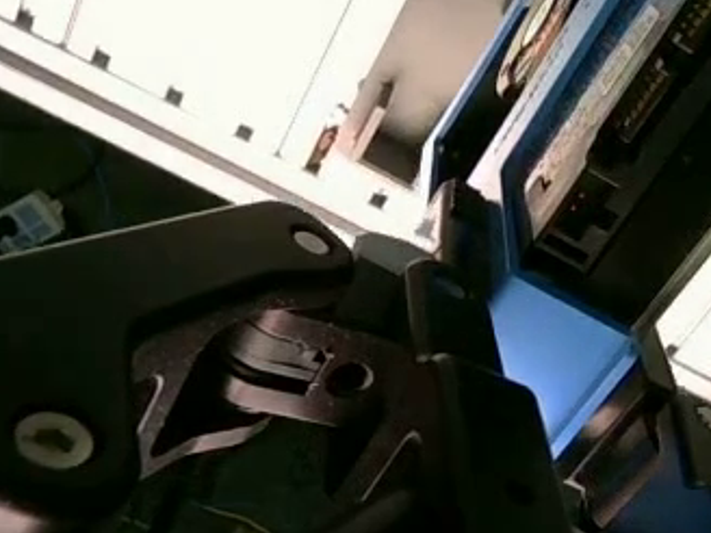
depth from camera for the spot at (376, 295)
Answer in millimeters.
Answer: 117
Depth reading at the spot at (618, 321)? Answer in millimeters.
Answer: 130
Estimate the distance between the camera and the spot at (291, 131). Answer in millimeters.
Answer: 469
